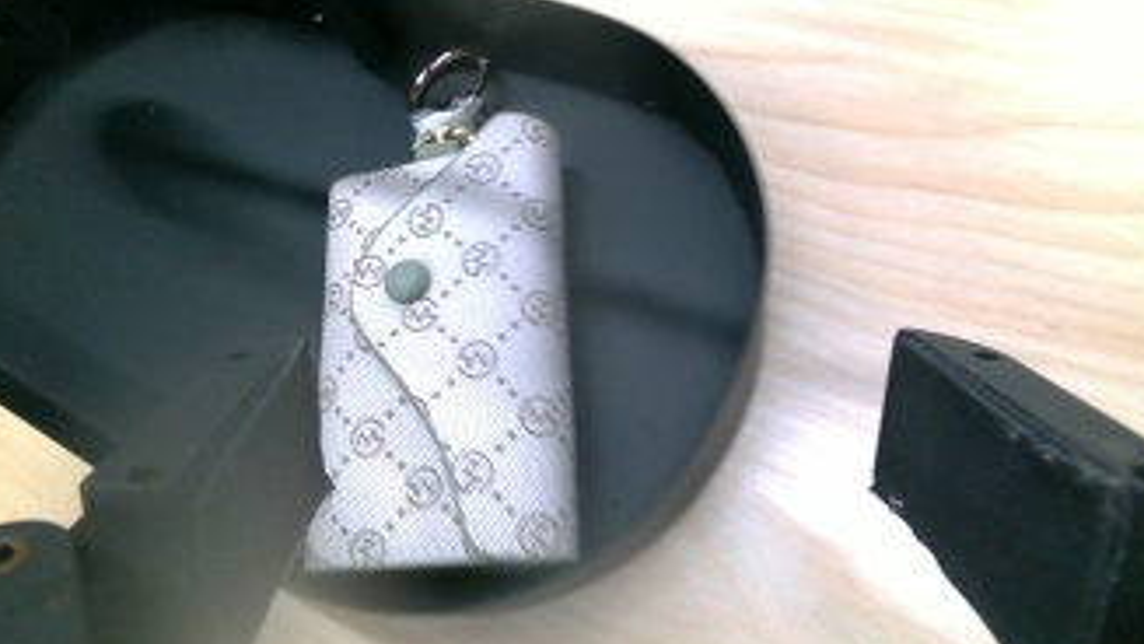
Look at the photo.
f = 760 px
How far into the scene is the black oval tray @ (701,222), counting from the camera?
Approximately 18.9 cm.
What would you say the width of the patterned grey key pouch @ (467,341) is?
roughly 5.9 cm
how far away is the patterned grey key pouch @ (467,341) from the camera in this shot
The depth is 16.9 cm.
